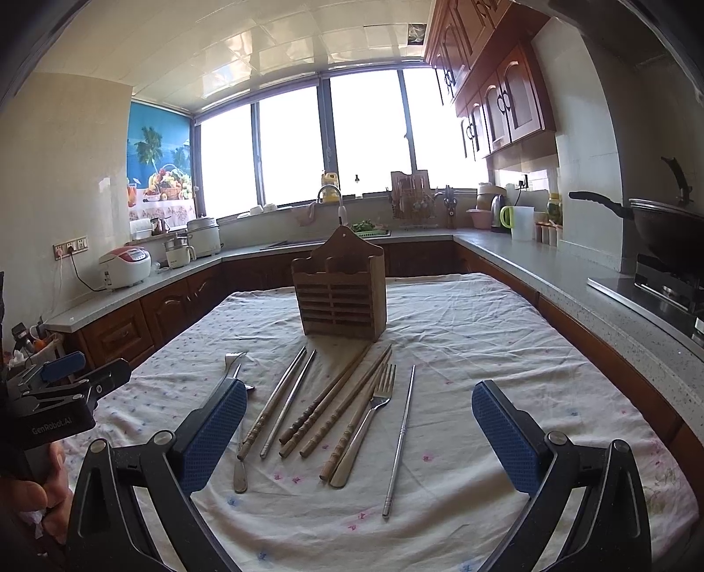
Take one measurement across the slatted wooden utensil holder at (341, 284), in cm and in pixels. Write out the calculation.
Physical size ≈ 19.0 cm
Edge pixels: (337, 228), (340, 335)
Apparent size = sqrt((340 - 337)^2 + (335 - 228)^2) = 107 px
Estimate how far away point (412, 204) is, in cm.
168.1
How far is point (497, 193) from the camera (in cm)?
146.9
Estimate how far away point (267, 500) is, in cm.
17.2
